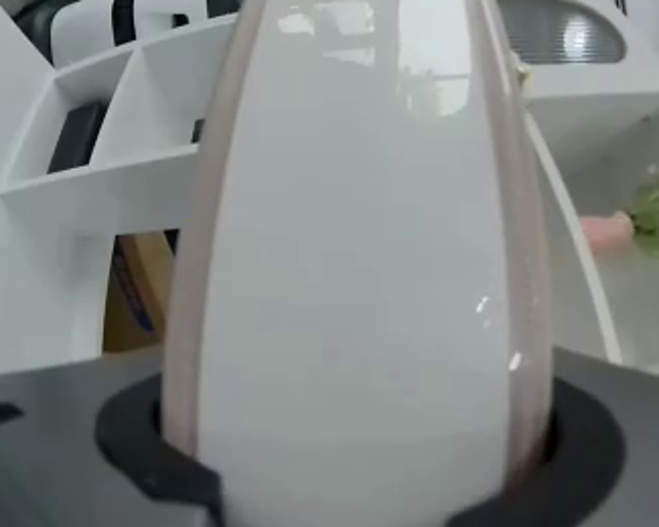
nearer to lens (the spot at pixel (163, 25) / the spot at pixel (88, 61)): spot at pixel (88, 61)
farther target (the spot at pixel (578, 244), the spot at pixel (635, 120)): spot at pixel (635, 120)
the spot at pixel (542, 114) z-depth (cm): 29.5
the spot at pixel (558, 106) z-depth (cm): 28.1
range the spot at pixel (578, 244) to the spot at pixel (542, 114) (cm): 17.3
